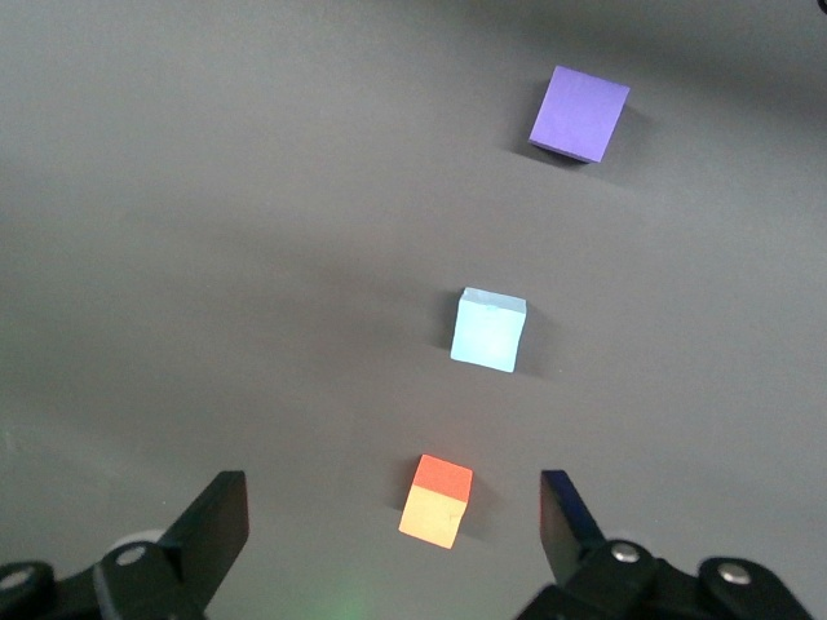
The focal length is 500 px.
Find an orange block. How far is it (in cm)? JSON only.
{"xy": [437, 497], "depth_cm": 52.3}
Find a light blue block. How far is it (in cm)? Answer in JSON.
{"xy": [489, 317], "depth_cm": 45.5}
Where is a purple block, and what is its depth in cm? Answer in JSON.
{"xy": [582, 106], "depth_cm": 40.0}
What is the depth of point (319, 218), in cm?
52.7
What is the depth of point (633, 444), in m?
0.526
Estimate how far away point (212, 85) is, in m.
0.512
